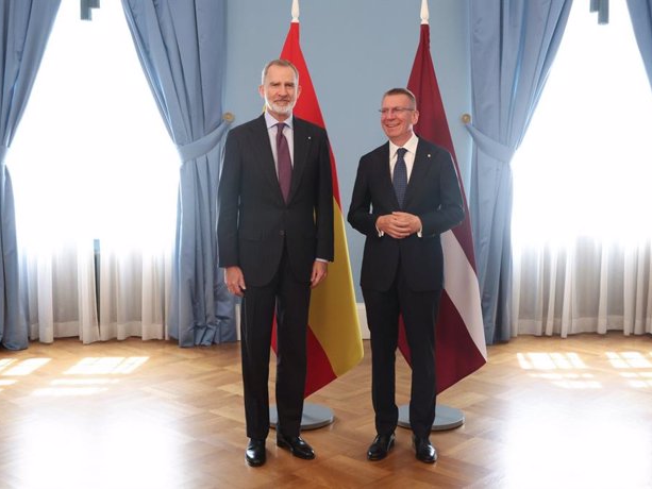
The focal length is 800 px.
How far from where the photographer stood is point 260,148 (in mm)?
3014

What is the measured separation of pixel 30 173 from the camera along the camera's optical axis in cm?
507

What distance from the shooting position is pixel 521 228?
5432mm

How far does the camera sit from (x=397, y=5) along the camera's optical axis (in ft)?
17.3

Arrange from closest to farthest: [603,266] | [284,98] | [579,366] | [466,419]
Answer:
[284,98]
[466,419]
[579,366]
[603,266]

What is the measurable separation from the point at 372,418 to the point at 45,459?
4.57 ft

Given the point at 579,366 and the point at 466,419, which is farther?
the point at 579,366

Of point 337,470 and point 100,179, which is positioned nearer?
point 337,470

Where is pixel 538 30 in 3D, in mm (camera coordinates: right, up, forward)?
(1388, 1399, 5196)

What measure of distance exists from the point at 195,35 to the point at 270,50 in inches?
19.5

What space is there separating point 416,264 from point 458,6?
2933mm

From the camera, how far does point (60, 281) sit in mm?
5197

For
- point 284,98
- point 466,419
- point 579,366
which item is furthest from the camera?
point 579,366

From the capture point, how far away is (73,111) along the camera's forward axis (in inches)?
200

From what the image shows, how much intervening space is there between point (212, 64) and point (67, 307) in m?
1.84

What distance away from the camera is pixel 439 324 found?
3492 millimetres

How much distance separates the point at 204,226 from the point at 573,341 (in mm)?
2538

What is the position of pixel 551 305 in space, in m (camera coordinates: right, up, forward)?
(1.54, -0.42, 5.43)

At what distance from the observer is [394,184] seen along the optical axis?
3.09 metres

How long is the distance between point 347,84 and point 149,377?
2.31 meters

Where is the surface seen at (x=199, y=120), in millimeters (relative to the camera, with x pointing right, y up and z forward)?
(-810, 793, 5131)

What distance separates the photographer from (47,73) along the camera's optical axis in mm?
5045
